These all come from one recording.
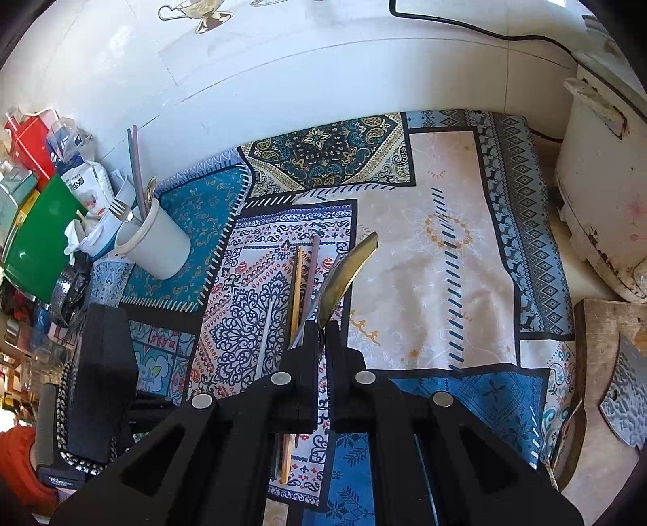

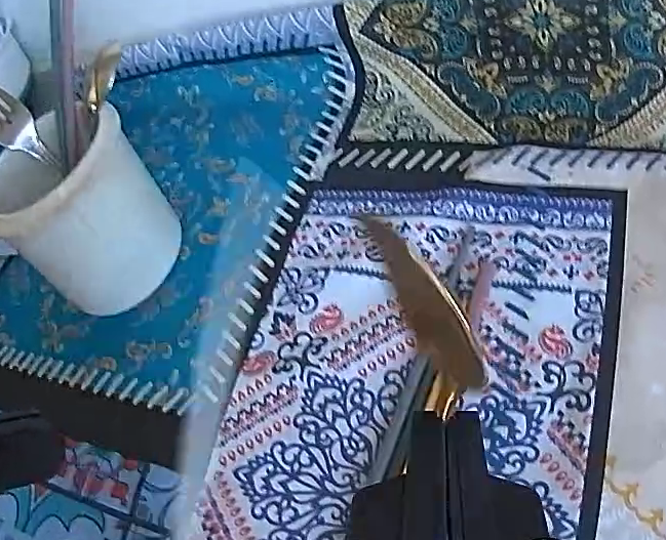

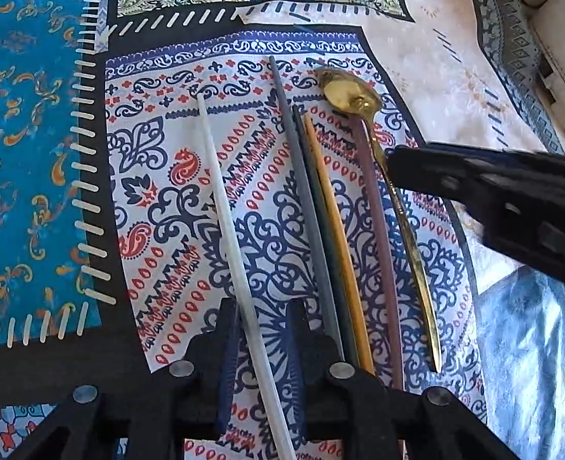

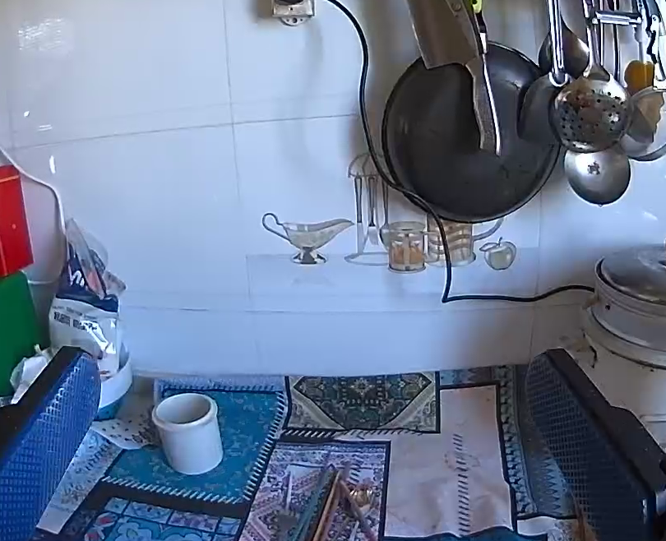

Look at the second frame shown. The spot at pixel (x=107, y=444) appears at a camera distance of 0.305 m.
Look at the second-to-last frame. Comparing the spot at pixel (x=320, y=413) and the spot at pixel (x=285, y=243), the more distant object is the spot at pixel (x=285, y=243).
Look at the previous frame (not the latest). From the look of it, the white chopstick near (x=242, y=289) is 0.130 m from the camera.
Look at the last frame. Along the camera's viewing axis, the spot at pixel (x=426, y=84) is 0.584 m out.
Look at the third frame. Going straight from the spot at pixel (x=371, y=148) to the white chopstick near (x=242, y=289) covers 0.099 m.
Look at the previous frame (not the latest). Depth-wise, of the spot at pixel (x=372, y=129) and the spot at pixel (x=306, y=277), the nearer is the spot at pixel (x=306, y=277).
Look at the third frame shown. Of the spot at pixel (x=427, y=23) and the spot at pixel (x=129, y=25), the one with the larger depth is the spot at pixel (x=427, y=23).
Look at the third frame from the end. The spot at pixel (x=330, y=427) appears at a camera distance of 0.274 m.
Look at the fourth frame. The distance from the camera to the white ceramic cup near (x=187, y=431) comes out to 0.641 m.
